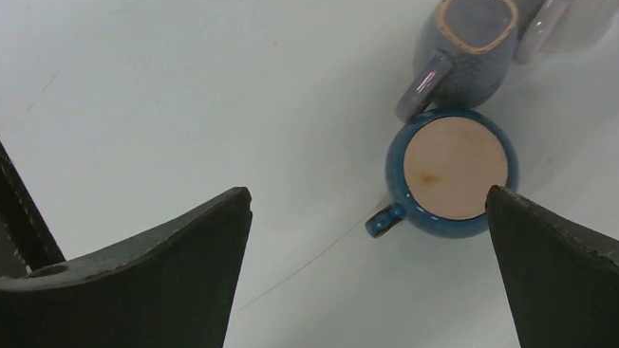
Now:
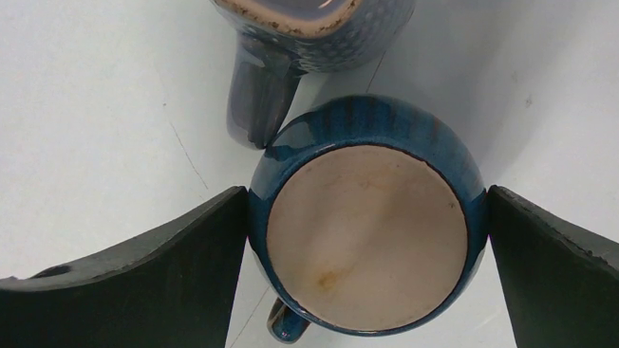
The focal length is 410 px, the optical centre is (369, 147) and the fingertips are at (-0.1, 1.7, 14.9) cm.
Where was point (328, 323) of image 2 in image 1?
[420, 205]
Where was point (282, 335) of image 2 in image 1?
[377, 225]
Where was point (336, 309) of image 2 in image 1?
[427, 198]
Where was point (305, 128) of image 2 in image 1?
[439, 108]
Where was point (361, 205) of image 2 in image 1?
[459, 146]
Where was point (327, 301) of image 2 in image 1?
[424, 192]
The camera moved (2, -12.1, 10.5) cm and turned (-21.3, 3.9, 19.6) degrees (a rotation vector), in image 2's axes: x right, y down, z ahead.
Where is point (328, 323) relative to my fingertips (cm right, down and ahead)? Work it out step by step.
Same point in image 1: (420, 205)
Lens distortion: small
Corrected for the turn = (420, 205) rotated by (21.3, -3.9, -19.6) degrees = (383, 37)
Disparity in y = 37 - 323 = -286 px
Pixels from centre = 37 - 147 = -110 px
Depth = (focal length * move down - pixels from centre * move ahead) / disparity = (410 * (-12.1) - (-110) * 10.5) / (-286) = (-4961 - (-1155)) / (-286) = -3806 / (-286) = 13.3 cm
Right of the camera = (x - centre x) * depth / focal length = (328 - 369) * 13.3 / 410 = -1.3 cm
Down from the camera = (y - centre y) * depth / focal length = (323 - 147) * 13.3 / 410 = 5.7 cm
From the fingertips = (right, down, depth) - fingertips = (-1.3, 5.7, 13.3) - (-0.1, 1.7, 14.9) = (-1.2, 4.0, -1.6) cm
Between the fingers? maybe
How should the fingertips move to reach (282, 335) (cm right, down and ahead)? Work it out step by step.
Same point in image 1: (377, 225)
Lens distortion: small
Corrected for the turn = (377, 225) rotated by (21.3, -3.9, -19.6) degrees = (349, 71)
Disparity in y = 71 - 335 = -264 px
Pixels from centre = 71 - 147 = -76 px
Depth = (focal length * move down - pixels from centre * move ahead) / disparity = (410 * (-12.1) - (-76) * 10.5) / (-264) = (-4961 - (-798)) / (-264) = -4163 / (-264) = 15.8 cm
Right of the camera = (x - centre x) * depth / focal length = (282 - 369) * 15.8 / 410 = -3.4 cm
Down from the camera = (y - centre y) * depth / focal length = (335 - 147) * 15.8 / 410 = 7.2 cm
From the fingertips = (right, down, depth) - fingertips = (-3.4, 7.2, 15.8) - (-0.1, 1.7, 14.9) = (-3.3, 5.5, 0.9) cm
Between the fingers? no
